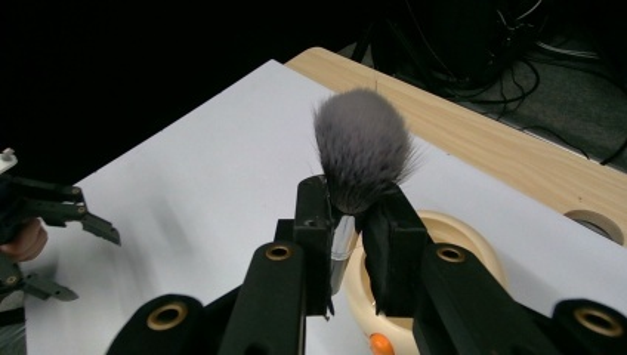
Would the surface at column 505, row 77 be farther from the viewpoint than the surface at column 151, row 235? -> yes
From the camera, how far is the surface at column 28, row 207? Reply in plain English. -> The surface at column 28, row 207 sits 12.1 in from the camera.
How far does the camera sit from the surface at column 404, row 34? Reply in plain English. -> The camera is separated from the surface at column 404, row 34 by 52.7 in.
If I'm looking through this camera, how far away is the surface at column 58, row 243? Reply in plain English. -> The z-distance from the camera to the surface at column 58, row 243 is 17.8 in.
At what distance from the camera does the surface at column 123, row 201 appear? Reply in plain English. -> In this image, the depth of the surface at column 123, row 201 is roughly 18.7 in.
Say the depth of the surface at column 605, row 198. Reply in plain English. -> Measured from the camera, the surface at column 605, row 198 is 12.7 in away.
